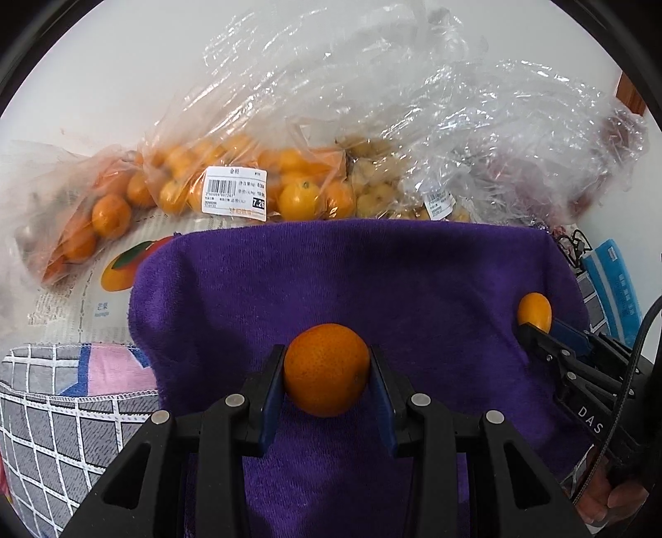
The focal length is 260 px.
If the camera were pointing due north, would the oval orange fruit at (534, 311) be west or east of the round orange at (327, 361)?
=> east
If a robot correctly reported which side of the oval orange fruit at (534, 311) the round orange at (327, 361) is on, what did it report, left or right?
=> left
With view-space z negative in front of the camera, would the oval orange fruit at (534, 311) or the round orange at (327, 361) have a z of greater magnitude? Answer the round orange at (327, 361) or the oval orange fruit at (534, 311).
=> the oval orange fruit
